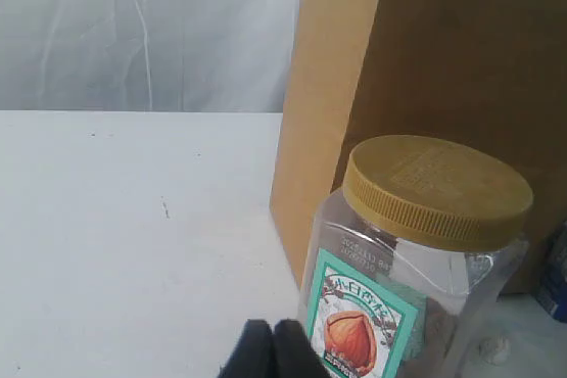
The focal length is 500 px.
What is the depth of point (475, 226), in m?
0.23
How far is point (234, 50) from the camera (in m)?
0.78
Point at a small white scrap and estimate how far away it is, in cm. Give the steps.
Position in the image: (494, 349)
Edges: (494, 337), (494, 364)
Apparent size = 364 - 337 = 27 px
Actual size ≈ 1.9 cm
Depth = focal length × actual size / apparent size = 500 × 1.9 / 27 = 35.2 cm
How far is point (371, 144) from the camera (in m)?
0.28
